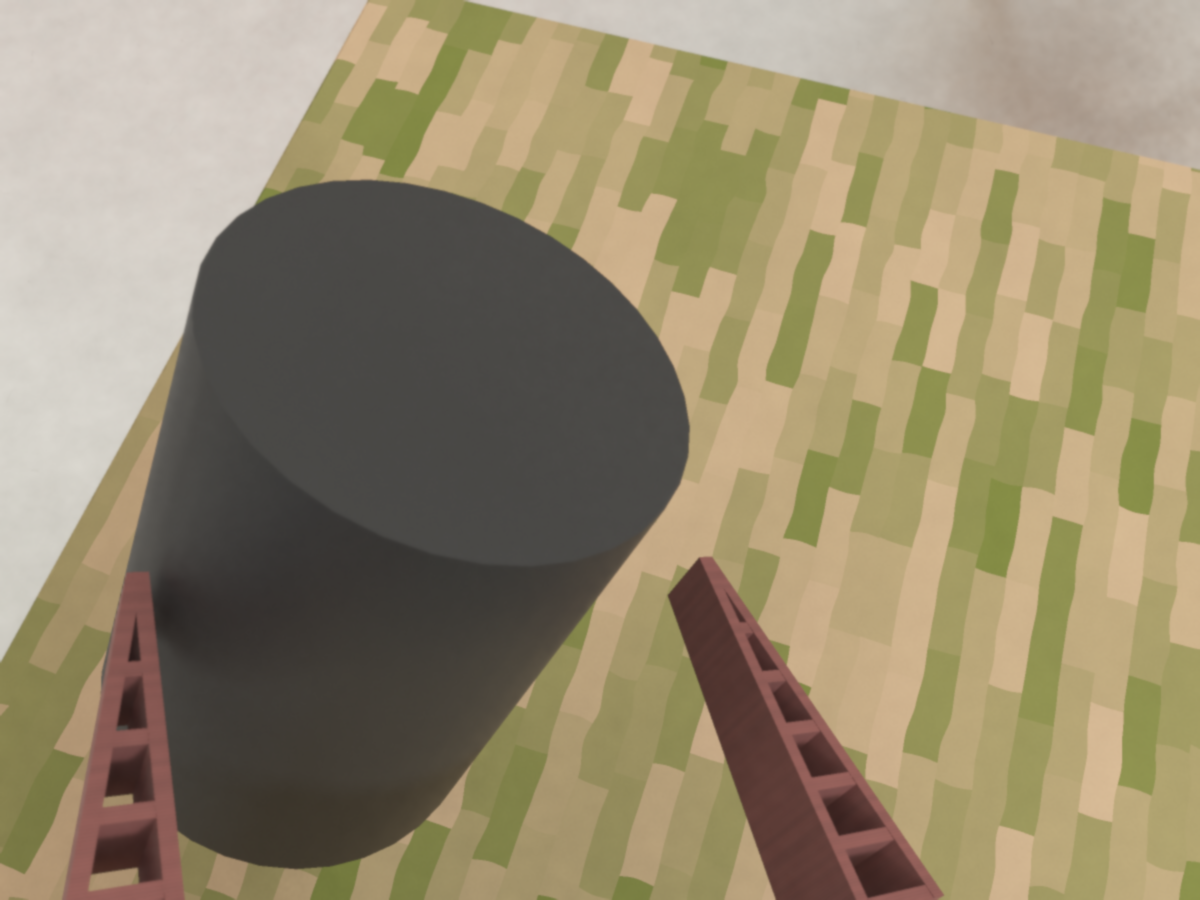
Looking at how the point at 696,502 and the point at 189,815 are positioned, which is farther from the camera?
the point at 696,502

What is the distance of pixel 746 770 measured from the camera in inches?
8.46

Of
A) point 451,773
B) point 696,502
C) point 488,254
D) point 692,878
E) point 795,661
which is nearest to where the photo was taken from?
point 488,254

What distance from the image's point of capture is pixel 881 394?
0.345 m

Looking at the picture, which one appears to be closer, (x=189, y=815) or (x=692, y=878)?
(x=189, y=815)

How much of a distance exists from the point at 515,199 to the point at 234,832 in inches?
9.21

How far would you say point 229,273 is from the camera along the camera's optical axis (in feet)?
0.529

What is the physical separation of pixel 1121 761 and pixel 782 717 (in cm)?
13.9

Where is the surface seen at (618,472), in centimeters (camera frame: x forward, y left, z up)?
(16.9, -0.3, -0.3)

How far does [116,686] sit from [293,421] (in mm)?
49

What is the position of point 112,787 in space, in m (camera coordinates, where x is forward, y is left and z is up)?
(0.166, 0.071, -0.049)

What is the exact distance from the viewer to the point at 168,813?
0.153 meters

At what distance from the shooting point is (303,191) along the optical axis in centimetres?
18.0

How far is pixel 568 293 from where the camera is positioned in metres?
0.192

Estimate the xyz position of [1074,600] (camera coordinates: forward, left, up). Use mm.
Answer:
(317, -132, -42)

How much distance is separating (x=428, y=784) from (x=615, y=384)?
0.268ft

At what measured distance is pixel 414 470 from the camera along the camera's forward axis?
152 mm

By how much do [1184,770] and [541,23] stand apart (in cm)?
31.6

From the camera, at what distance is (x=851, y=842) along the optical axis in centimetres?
19.7

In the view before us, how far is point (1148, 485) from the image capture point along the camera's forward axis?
33.2cm

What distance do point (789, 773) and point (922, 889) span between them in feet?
0.095

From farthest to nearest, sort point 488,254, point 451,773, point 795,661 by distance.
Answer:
point 795,661, point 451,773, point 488,254
